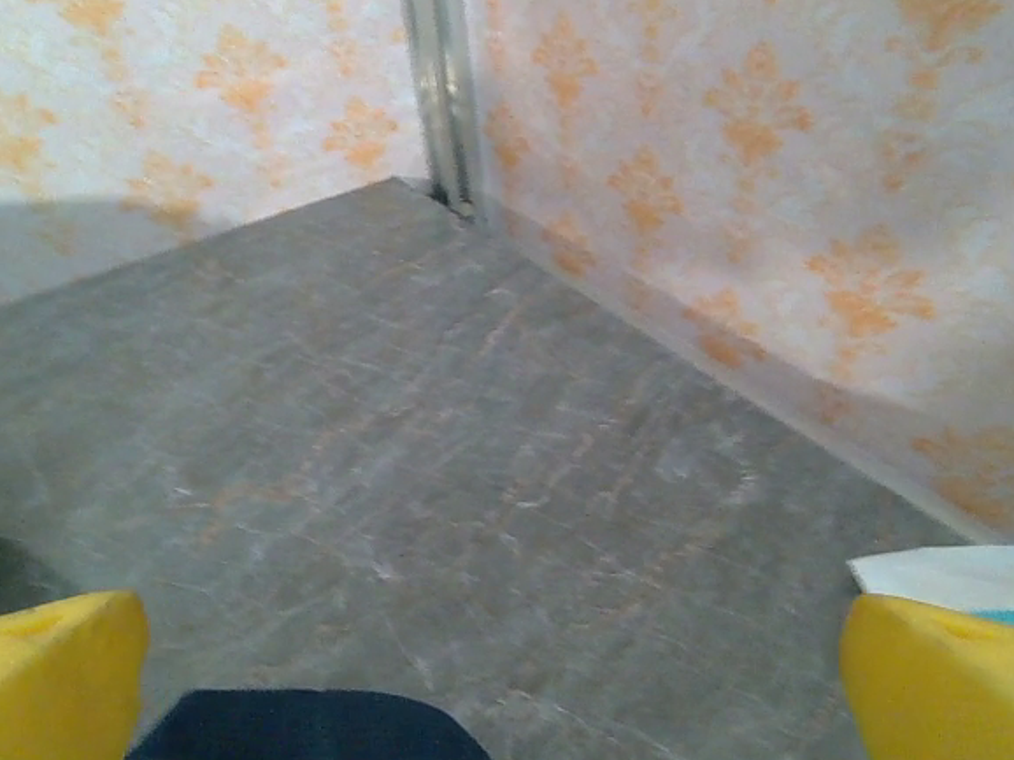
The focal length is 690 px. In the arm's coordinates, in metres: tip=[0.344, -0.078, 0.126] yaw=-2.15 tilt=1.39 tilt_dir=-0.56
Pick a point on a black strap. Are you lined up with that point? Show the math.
Black strap: at (314, 727)
Going straight down, the gripper lands: below the picture
Offset right in the picture: about -0.062 m
Offset up in the picture: about 0.040 m
Picture right, in the arm's axes = (cos(yaw), sin(yaw)) = (cos(-2.15), sin(-2.15)) = (-0.547, -0.837)
Picture up, in the arm's axes = (-sin(yaw), cos(yaw)) = (0.837, -0.547)
Move = offset right * picture right + offset up * picture up = -0.062 * (-0.547, -0.837) + 0.040 * (0.837, -0.547) = (0.067, 0.030) m
New position = tip + move = (0.344, -0.078) + (0.067, 0.030) = (0.411, -0.048) m
Length of the move = sqrt(0.067^2 + 0.030^2) = 0.073 m
Lined up (within 0.02 m)? 0.073 >= 0.02, so no
